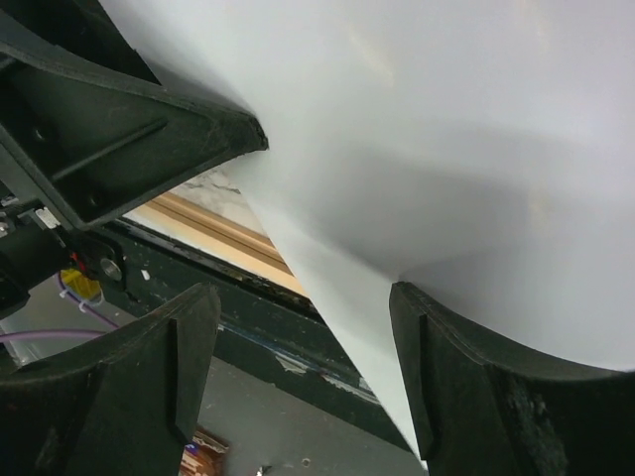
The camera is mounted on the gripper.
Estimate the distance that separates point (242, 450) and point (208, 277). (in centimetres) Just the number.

32.4

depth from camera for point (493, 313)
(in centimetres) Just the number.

13.1

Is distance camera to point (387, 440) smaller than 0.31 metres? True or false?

false

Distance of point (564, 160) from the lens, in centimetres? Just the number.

10.0

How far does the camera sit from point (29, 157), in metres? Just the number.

0.143

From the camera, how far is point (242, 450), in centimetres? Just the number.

55.8

